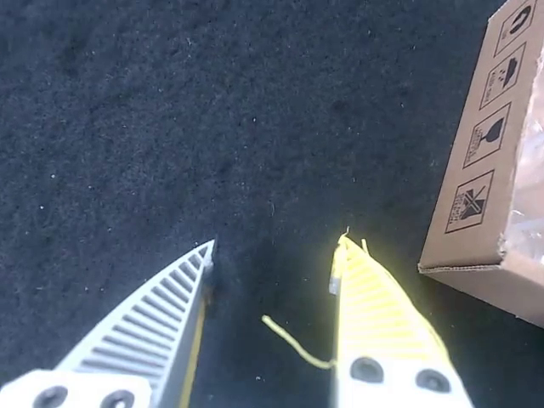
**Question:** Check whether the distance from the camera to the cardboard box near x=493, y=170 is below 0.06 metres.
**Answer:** No

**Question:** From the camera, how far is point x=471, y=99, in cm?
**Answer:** 18.9

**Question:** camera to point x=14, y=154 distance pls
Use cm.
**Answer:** 16.0

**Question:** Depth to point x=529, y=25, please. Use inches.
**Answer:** 6.3

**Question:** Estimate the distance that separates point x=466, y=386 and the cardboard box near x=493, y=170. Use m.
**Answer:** 0.089

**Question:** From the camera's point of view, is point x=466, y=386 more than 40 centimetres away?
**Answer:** No

